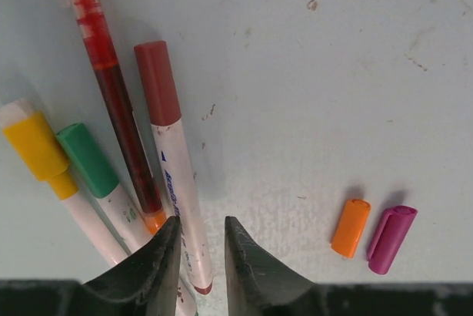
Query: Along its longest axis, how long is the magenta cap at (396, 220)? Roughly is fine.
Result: 41 millimeters
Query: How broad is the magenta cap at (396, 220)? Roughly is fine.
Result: 14 millimeters
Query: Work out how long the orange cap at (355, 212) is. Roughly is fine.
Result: 32 millimeters
